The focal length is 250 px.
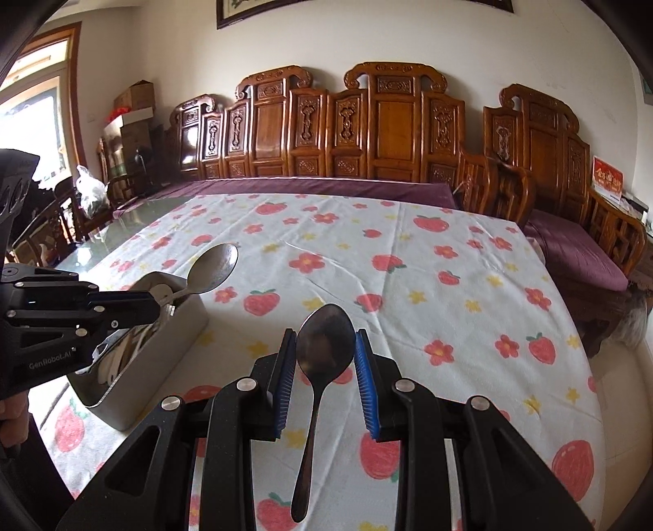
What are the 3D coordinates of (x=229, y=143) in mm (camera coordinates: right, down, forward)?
(-605, -842, 1359)

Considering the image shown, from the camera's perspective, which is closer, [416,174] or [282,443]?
[282,443]

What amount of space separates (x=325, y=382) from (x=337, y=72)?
4.768 feet

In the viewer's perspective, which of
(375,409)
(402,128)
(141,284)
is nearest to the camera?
(375,409)

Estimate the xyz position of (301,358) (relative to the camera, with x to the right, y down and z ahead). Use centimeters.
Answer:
(-1.1, 3.9, 11.6)

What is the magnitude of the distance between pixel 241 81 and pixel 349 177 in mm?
984

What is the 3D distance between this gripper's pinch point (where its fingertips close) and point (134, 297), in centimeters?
13.1

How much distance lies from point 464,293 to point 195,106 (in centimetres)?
193.9

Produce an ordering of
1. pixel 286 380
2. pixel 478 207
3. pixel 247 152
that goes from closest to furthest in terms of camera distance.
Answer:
pixel 286 380 → pixel 478 207 → pixel 247 152

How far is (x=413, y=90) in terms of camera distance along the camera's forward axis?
0.920 metres

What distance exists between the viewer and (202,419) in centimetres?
6.5

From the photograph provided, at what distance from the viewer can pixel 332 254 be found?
41.2 centimetres

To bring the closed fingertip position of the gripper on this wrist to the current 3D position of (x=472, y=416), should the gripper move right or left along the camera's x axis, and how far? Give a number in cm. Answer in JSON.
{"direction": "right", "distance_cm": 4.4}

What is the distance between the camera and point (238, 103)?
123.3cm

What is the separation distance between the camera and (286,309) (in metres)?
0.315

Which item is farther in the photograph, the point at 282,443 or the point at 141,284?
the point at 141,284

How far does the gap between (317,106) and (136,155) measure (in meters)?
1.392

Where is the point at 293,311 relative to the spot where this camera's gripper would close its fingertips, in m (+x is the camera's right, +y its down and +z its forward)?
(-0.041, 0.008, 0.183)

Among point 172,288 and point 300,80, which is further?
point 300,80

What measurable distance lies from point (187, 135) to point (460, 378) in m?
2.031

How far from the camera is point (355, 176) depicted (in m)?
1.212

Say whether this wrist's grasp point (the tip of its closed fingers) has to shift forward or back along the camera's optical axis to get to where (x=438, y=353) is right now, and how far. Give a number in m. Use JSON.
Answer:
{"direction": "forward", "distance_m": 0.114}

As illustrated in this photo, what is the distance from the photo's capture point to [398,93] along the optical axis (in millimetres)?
957

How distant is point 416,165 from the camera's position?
1.074 metres

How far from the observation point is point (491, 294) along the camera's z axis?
0.308 m

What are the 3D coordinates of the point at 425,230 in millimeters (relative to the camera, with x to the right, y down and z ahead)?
(200, -89, 468)

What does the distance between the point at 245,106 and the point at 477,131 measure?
1322 mm
